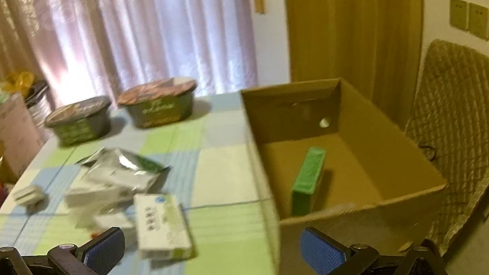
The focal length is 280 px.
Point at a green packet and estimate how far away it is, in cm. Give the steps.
Location: (309, 179)
Opposite edges: (295, 179), (318, 185)
Span in pixels = sqrt((318 - 295)^2 + (185 - 179)^2) = 24 px
Physical span ≈ 3.5 cm
Depth = focal length * physical span / span in pixels = 280 * 3.5 / 24 = 40.8 cm
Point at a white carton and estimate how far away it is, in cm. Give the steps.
Location: (162, 225)
Opposite edges: (135, 230), (187, 223)
Span in pixels = sqrt((187 - 135)^2 + (230 - 223)^2) = 52 px
Physical span ≈ 7.8 cm
Depth = focal length * physical span / span in pixels = 280 * 7.8 / 52 = 42.0 cm
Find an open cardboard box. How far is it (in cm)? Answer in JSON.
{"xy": [351, 214], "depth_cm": 23.6}
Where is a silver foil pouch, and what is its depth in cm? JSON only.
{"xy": [125, 166], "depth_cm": 50.5}
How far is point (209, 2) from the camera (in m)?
1.360
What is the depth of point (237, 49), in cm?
152.3
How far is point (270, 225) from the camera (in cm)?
31.0
